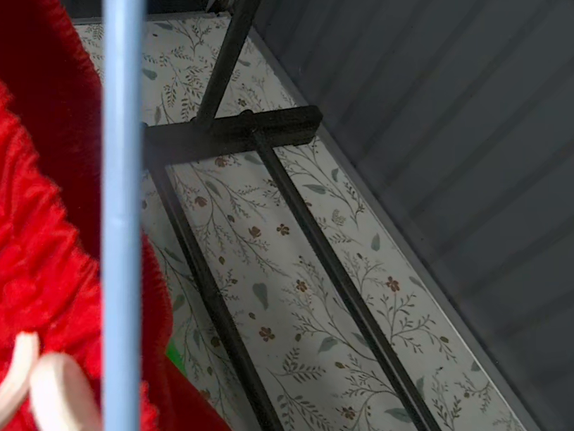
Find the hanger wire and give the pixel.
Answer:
(122,217)

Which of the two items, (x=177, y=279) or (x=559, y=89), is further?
(x=559, y=89)

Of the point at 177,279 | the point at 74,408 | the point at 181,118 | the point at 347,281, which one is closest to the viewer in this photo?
the point at 74,408

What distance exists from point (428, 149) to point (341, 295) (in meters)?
0.23

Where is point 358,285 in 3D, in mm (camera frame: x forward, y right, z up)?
(610, 77, -80)

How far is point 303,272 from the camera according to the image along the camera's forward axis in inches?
23.08

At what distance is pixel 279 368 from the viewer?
0.50 meters

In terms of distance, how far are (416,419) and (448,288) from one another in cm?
20.9

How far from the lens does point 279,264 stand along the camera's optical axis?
578 mm

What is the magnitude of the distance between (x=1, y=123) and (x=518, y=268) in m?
0.62

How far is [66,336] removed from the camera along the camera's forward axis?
0.268 feet

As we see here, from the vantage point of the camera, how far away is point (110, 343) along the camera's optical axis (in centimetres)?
4.9

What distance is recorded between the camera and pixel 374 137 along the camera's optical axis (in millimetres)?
745

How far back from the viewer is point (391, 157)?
72.8 cm

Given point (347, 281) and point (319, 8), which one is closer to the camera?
point (347, 281)

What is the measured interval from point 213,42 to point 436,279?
18.11 inches

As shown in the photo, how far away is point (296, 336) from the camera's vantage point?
1.738 feet

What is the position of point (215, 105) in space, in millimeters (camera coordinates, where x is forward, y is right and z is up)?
(574, -88, 120)
